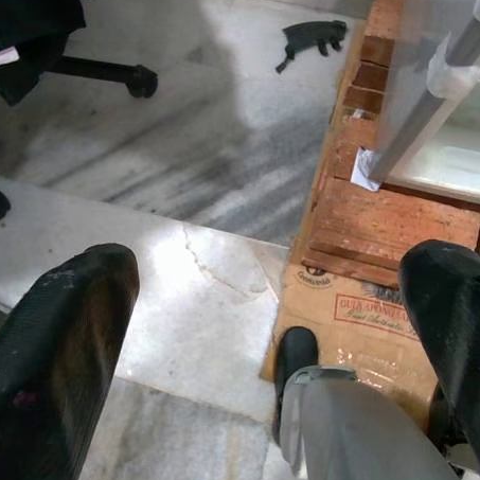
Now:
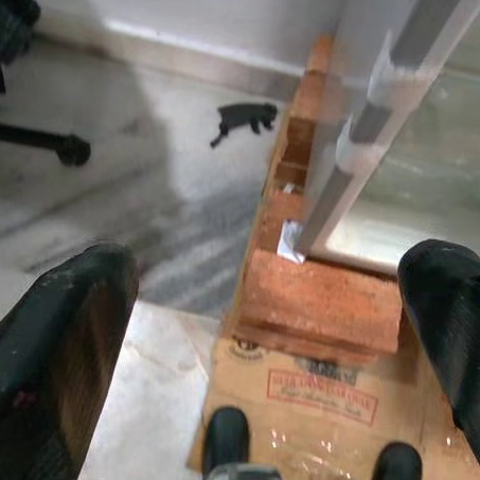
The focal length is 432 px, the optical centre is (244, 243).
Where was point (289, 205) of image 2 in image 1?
[363, 131]
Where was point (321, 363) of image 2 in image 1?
[388, 289]
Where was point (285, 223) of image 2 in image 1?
[359, 150]
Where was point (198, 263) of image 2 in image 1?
[267, 192]
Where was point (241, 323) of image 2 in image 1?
[312, 250]
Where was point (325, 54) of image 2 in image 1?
out of view
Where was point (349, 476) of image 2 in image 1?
[411, 392]
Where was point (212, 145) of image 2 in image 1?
[278, 70]
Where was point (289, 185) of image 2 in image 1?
[358, 111]
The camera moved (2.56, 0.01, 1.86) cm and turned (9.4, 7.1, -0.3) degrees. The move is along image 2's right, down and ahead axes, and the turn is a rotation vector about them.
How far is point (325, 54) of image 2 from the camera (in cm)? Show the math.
In image 1: out of view, so can't triangulate
Depth ≈ 69.2 cm
